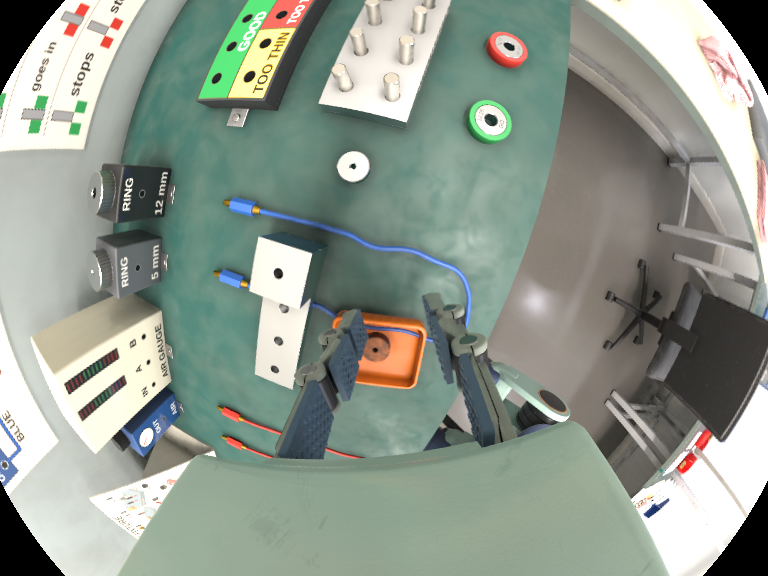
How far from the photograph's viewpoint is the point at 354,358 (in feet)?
0.485

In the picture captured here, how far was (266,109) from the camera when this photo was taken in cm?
20.1

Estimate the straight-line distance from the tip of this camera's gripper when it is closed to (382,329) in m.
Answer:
0.091

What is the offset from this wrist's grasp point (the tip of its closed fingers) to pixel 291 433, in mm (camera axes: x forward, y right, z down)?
(-92, -38, 23)

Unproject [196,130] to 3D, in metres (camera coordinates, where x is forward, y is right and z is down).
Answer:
(0.208, -0.221, -0.186)

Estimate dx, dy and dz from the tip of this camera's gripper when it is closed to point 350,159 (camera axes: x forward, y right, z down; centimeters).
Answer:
(3.8, -3.6, -14.0)

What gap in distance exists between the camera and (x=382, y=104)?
180mm

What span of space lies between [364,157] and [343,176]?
0.082 feet

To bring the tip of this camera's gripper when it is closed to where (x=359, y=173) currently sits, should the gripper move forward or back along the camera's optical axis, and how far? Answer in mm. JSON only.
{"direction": "forward", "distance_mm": 41}

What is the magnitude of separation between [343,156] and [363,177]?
0.027m

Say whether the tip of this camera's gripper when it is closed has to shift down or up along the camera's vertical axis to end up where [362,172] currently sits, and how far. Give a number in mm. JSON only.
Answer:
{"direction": "up", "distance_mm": 127}

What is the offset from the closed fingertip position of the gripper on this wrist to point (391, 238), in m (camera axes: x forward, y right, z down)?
(0.069, 0.000, -0.073)

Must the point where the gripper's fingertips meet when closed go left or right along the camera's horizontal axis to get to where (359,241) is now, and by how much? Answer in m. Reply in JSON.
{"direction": "left", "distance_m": 0.029}

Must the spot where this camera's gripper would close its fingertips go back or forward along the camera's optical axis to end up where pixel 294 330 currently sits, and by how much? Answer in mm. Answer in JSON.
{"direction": "forward", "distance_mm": 82}

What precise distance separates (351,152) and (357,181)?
27mm

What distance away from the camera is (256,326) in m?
0.272

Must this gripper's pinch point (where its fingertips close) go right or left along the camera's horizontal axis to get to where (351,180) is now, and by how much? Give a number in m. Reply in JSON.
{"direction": "left", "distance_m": 0.035}

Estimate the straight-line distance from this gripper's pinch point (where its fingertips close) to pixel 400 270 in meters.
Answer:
0.089

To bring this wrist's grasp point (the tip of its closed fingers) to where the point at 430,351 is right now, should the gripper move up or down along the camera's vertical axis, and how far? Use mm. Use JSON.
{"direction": "down", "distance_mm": 41}

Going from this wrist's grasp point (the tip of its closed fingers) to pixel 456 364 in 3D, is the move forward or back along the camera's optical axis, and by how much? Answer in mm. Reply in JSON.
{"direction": "back", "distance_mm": 61}
